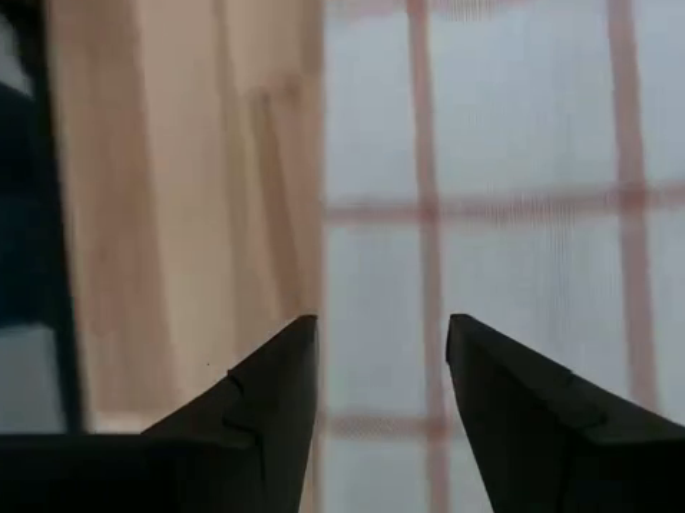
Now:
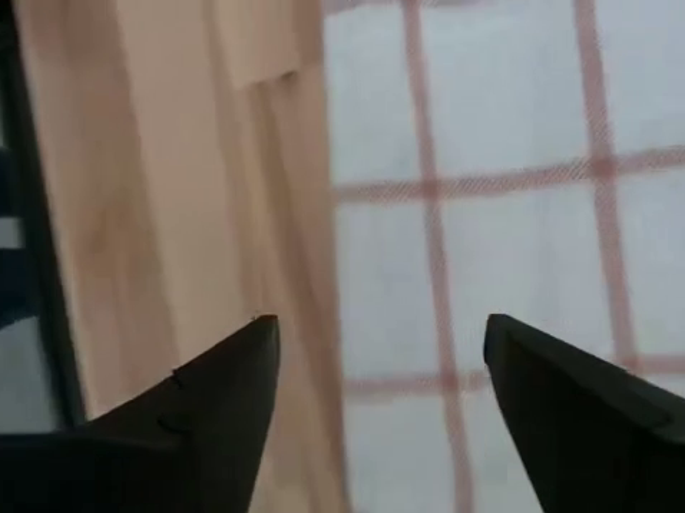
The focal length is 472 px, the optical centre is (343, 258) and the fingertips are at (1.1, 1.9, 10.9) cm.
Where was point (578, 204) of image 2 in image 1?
[600, 230]
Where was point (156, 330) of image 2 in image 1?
[155, 349]
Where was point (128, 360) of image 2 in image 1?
[129, 378]
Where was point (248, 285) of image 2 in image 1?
[242, 312]
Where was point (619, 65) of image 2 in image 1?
[658, 78]
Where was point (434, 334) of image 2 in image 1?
[423, 368]
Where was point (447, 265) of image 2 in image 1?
[443, 290]
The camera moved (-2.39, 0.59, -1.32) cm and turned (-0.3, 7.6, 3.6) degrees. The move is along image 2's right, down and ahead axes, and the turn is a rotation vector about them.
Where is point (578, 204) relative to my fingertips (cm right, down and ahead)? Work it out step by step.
Match in image 1: (600, 230)
Lens distortion: small
With the camera's turn undone = (600, 230) rotated by (0.3, -7.6, -3.6) degrees = (522, 216)
Disparity in x = 522 - 578 = -56 px
Pixels from centre = 522 - 343 = 179 px
Depth = (focal length * move right - pixels from centre * move ahead) / disparity = (472 * (-2.39) - 179 * (-1.32)) / (-56) = (-1128.08 - (-236.28)) / (-56) = -891.8 / (-56) = 15.9 cm
Right of the camera = (x - centre x) * depth / focal length = (578 - 343) * 15.9 / 472 = 7.9 cm
Down from the camera = (y - centre y) * depth / focal length = (204 - 258) * 15.9 / 472 = -1.8 cm
Offset = (right, down, depth) - fingertips = (7.9, -1.8, 15.9) - (1.1, 1.9, 10.9) = (6.8, -3.7, 5.0) cm
Between the fingers? no
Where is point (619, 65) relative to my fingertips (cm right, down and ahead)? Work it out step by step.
Match in image 1: (658, 78)
Lens distortion: small
With the camera's turn undone = (658, 78) rotated by (0.3, -7.6, -3.6) degrees = (564, 72)
Disparity in x = 564 - 619 = -55 px
Pixels from centre = 564 - 343 = 221 px
Depth = (focal length * move right - pixels from centre * move ahead) / disparity = (472 * (-2.39) - 221 * (-1.32)) / (-55) = (-1128.08 - (-291.72)) / (-55) = -836.36 / (-55) = 15.2 cm
Right of the camera = (x - centre x) * depth / focal length = (619 - 343) * 15.2 / 472 = 8.9 cm
Down from the camera = (y - centre y) * depth / focal length = (65 - 258) * 15.2 / 472 = -6.2 cm
Offset = (right, down, depth) - fingertips = (8.9, -6.2, 15.2) - (1.1, 1.9, 10.9) = (7.8, -8.1, 4.3) cm
Between the fingers? no
